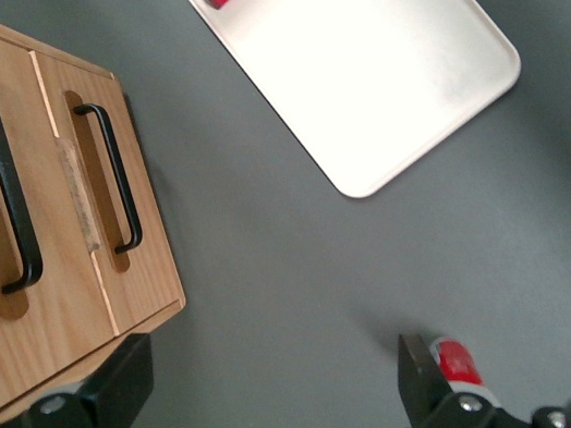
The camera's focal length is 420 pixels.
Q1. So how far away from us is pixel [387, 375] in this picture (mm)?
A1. 555 mm

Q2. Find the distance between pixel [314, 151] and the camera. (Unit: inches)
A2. 21.3 in

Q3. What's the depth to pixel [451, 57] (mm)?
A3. 496 mm

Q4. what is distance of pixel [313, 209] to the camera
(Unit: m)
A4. 0.552 m

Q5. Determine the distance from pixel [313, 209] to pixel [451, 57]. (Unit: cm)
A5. 25.4 cm

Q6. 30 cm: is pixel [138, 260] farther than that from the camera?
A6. yes

